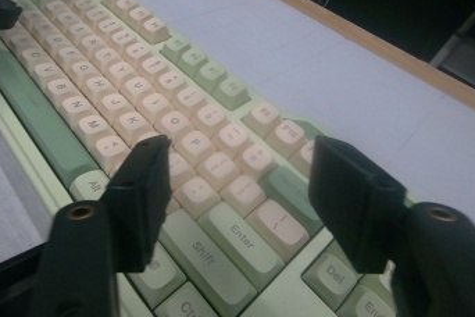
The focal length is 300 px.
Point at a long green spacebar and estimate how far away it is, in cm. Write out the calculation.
Pixel: (68, 157)
Edge pixels: (23, 123), (50, 104)
Apparent span = sqrt((50 - 23)**2 + (123 - 104)**2) = 33 px
Real span ~ 1.7 cm
Distance = focal length * real span / apparent span = 300 * 1.7 / 33 = 15.5 cm
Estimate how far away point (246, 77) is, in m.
0.266
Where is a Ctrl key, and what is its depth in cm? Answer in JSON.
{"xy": [185, 303], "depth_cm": 11.4}
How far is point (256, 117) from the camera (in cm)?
17.8
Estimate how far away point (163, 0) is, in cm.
33.3
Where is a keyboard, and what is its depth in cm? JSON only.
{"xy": [90, 79], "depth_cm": 18.4}
